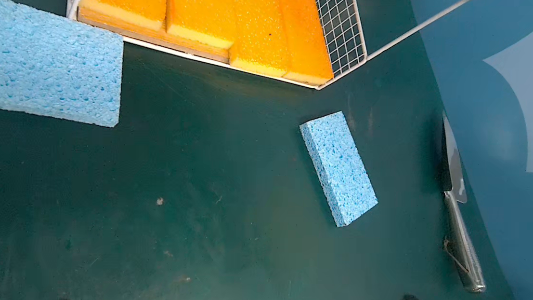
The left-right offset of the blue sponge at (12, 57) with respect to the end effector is 153 mm to the left.
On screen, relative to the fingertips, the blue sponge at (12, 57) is higher.
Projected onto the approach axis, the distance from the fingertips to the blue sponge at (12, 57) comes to 151 mm.
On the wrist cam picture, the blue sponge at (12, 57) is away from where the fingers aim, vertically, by 20 mm up.
